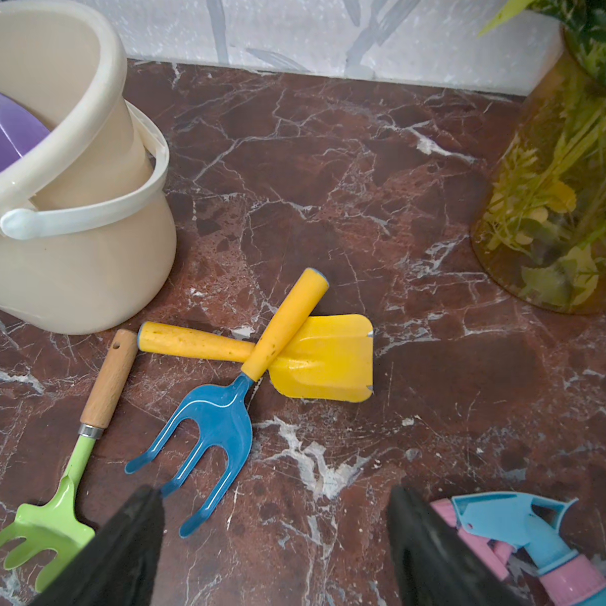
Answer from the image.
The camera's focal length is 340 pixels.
Distance the end effector must still advance to draw level with the yellow scoop near <324, 359>?
17.1 cm.
In the image from the wrist camera, what shift lines the gripper up on the green rake near <46, 524>?
18.0 cm left / 17.5 cm down.
In the gripper frame, how far must I translate up or down so I'm aligned with the spray bottle near <524, 530>?
12.8 cm down.
How far is the blue fork near <209, 425> from the end effector fingertips?
19.4 cm.
Right or left: which way to slide the gripper toward the yellow scoop near <324, 359>?
Right.
Quick one: is the spray bottle near <524, 530> leftward of the tool tip? Write 1 for yes and 0 for no.
0
